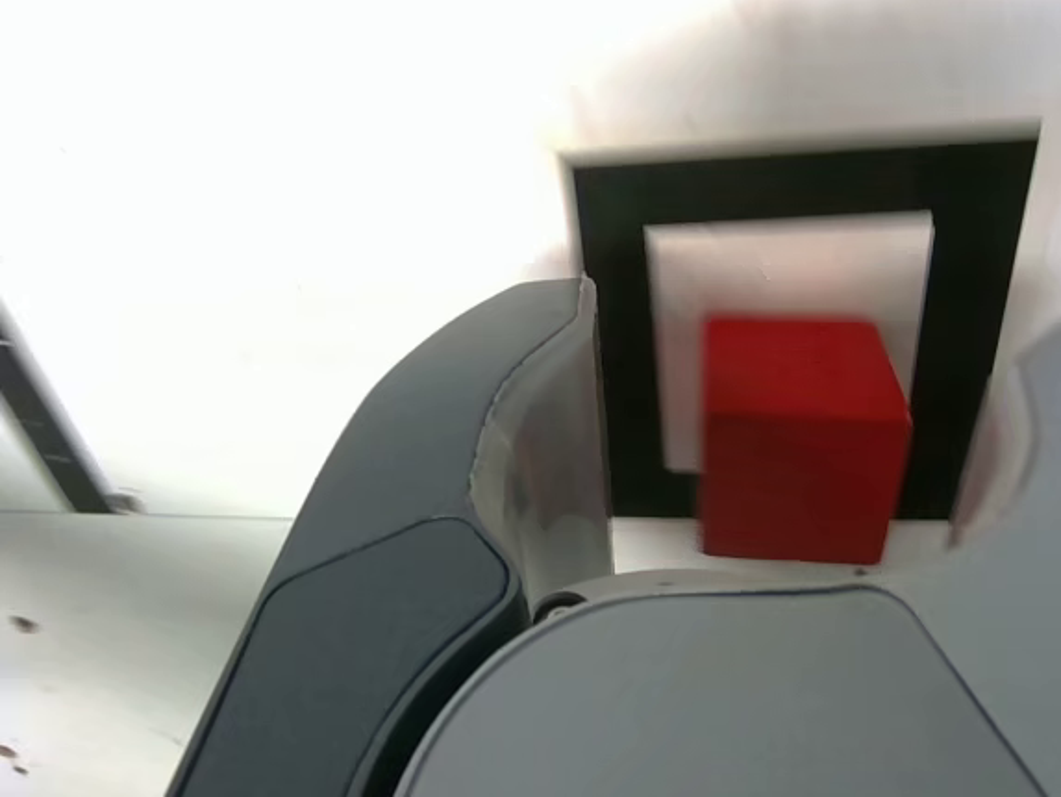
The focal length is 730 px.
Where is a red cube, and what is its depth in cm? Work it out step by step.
Position in the image: (804, 403)
Edges: (702, 436), (908, 444)
Apparent size = sqrt((908 - 702)^2 + (444 - 436)^2) = 206 px
Physical size ≈ 3.9 cm
Distance from the camera = focal length * physical size / apparent size = 730 * 3.9 / 206 = 13.8 cm
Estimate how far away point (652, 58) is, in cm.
14.7
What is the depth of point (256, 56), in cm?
15.8
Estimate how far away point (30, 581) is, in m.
0.273
